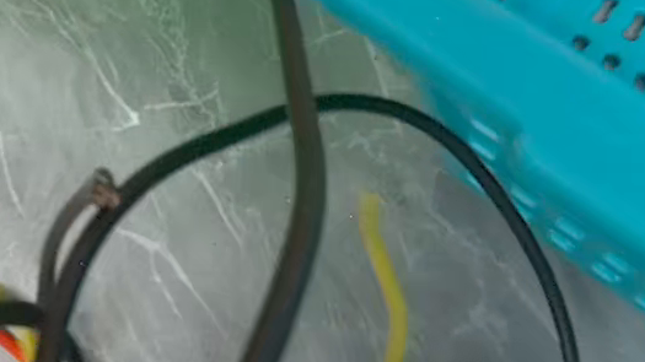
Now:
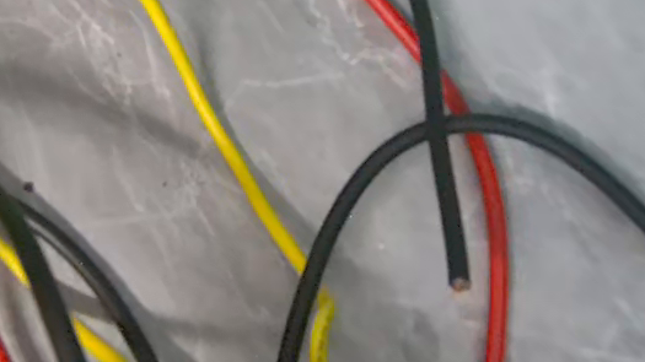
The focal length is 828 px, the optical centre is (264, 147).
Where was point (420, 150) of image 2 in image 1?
out of view
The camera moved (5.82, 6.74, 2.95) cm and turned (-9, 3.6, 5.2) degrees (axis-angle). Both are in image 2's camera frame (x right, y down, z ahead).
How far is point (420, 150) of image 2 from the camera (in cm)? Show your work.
In image 1: out of view, so can't triangulate
Depth by eye ≈ 14.9 cm
